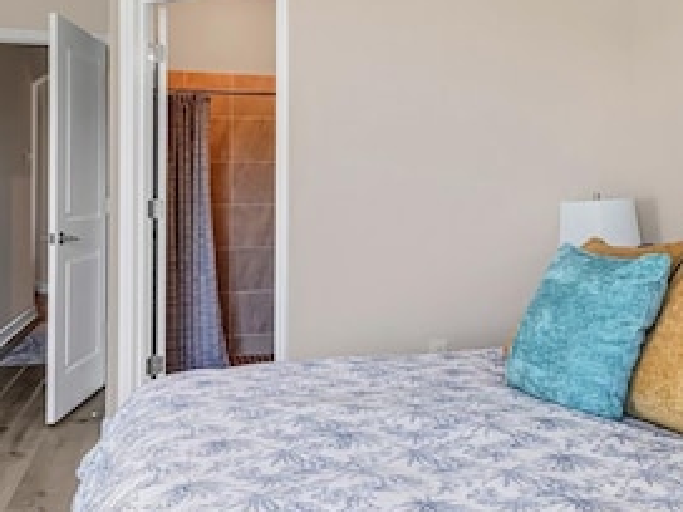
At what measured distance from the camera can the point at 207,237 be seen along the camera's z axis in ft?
15.7

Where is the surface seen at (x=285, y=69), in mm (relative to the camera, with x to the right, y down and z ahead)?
(-203, -722, 3047)

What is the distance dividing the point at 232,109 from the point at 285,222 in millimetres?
2084

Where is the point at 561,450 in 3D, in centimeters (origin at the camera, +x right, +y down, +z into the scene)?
(42, 36, 144)

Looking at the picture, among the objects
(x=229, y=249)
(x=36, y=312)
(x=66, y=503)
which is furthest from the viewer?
(x=36, y=312)

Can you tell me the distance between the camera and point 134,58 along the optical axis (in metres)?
3.36

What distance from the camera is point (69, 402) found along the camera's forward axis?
4032mm

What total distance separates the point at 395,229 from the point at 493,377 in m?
1.16

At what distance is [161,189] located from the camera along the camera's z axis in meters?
3.64

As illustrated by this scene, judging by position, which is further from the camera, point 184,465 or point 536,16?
point 536,16

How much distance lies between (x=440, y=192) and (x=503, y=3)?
2.64 ft

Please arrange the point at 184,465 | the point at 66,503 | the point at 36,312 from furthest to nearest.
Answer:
the point at 36,312, the point at 66,503, the point at 184,465

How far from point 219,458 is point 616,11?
8.46ft

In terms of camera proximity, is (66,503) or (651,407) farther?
(66,503)

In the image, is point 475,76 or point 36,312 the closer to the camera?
point 475,76

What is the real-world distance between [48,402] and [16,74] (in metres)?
3.53

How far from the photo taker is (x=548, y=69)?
3111mm

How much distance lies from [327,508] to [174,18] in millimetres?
4109

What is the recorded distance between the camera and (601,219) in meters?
2.77

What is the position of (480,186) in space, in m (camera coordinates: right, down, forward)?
(0.57, -0.28, 3.12)

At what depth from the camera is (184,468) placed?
54.4 inches

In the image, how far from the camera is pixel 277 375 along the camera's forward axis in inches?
81.8

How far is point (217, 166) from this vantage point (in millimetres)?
4952
